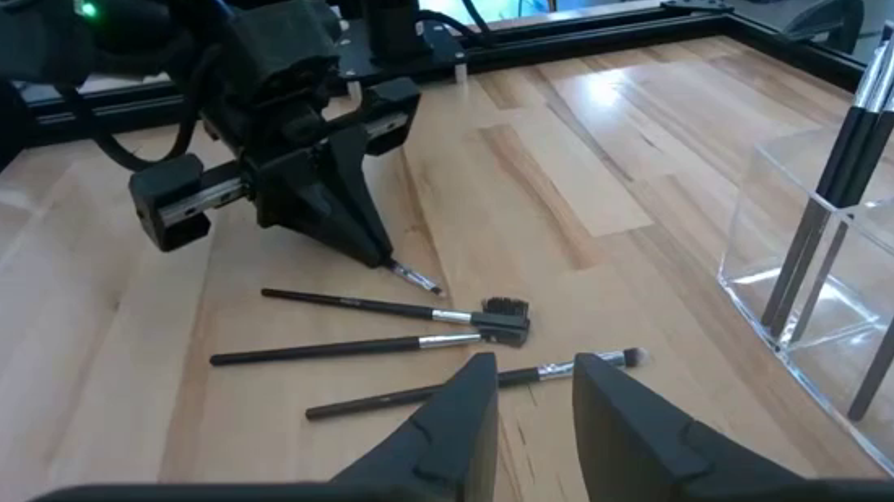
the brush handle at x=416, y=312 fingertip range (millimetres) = 172
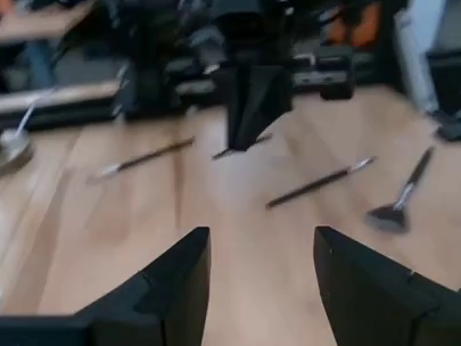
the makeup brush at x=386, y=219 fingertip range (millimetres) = 256
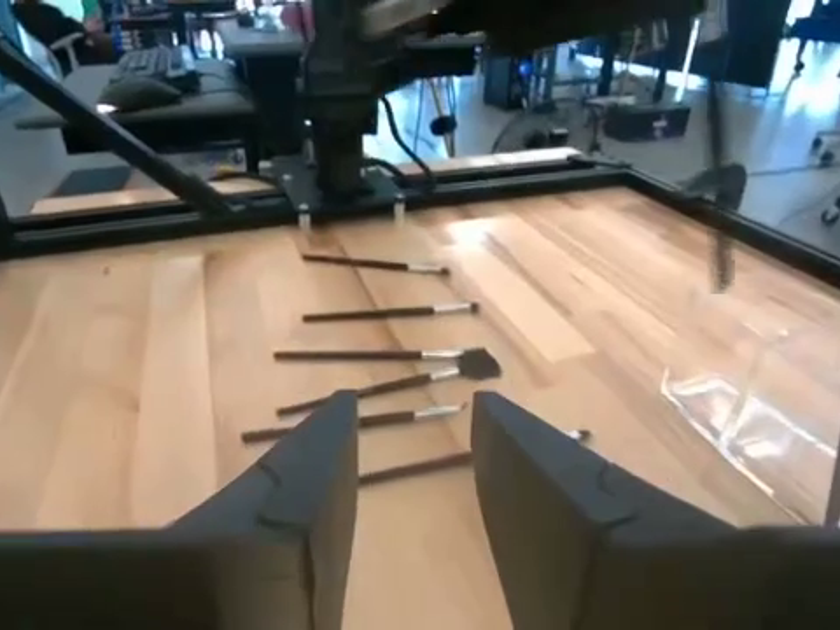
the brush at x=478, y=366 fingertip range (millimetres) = 294
